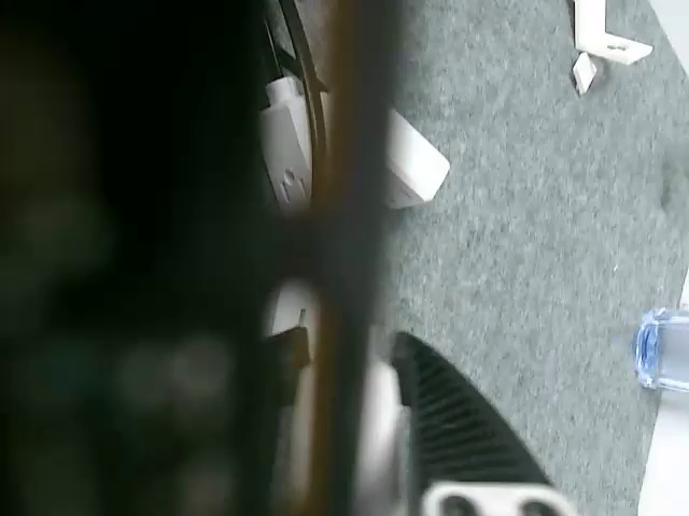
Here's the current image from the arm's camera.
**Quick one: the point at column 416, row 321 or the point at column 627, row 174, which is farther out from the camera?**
The point at column 627, row 174

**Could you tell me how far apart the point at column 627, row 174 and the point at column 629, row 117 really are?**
Roughly 4.2 centimeters

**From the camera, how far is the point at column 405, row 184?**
Roughly 18.8 centimeters

